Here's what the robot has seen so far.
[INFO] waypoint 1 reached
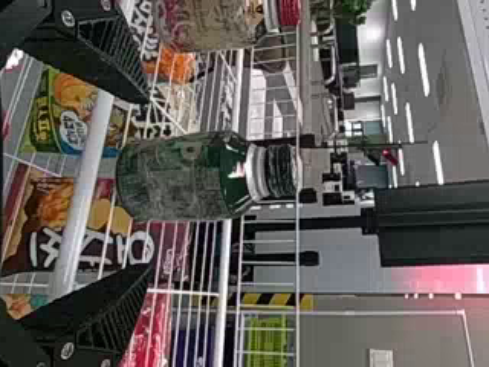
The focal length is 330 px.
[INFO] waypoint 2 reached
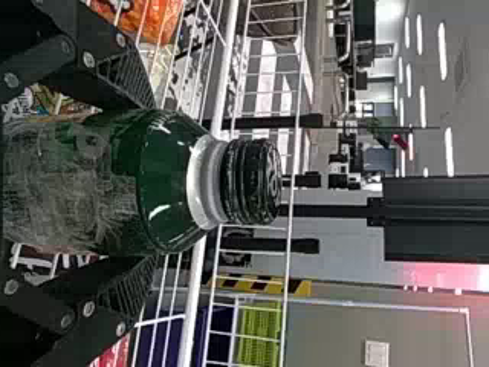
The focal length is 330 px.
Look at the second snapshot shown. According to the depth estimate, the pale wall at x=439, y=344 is 1.59 m from the camera.
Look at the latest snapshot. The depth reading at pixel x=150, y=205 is 0.13 m.
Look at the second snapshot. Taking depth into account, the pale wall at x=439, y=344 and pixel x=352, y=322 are 0.44 m apart.
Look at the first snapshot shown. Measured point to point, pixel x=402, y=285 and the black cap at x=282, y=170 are 1.93 m apart.
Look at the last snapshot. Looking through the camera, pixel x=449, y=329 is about 1.59 m away.
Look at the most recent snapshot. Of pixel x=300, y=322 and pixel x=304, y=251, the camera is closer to pixel x=304, y=251.
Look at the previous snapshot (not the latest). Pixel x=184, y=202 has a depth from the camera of 0.24 m.
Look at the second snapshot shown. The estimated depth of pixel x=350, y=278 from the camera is 1.84 m.
